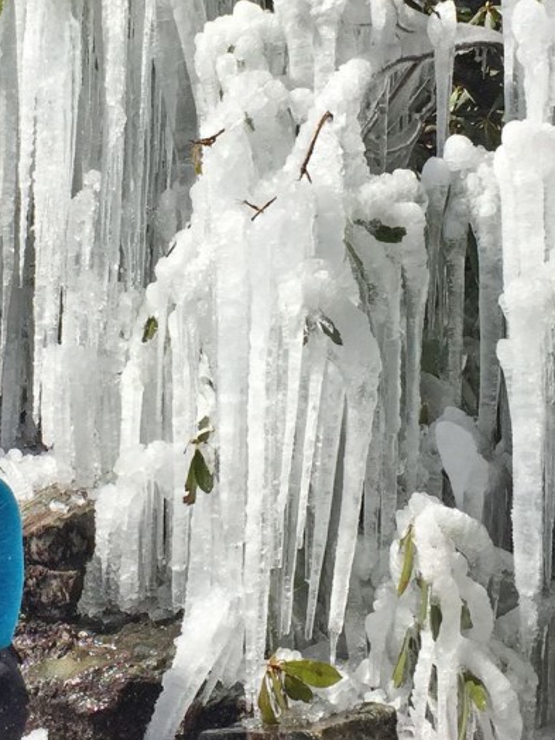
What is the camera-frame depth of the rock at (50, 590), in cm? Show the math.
Edge pixels: (23, 592), (82, 592)
Actual size across the view ≈ 19.5 cm
Size in pixels = 82 - 23 = 59 px
Focal length ≈ 1110 px
Distance = focal length * actual size / size in pixels = 1110 * 19.5 / 59 = 366.9 cm
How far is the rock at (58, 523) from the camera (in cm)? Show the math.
Edge pixels: (57, 486), (57, 570)
Actual size across the view ≈ 28.2 cm
Size in pixels = 570 - 486 = 84 px
Distance = focal length * actual size / size in pixels = 1110 * 28.2 / 84 = 372.6 cm
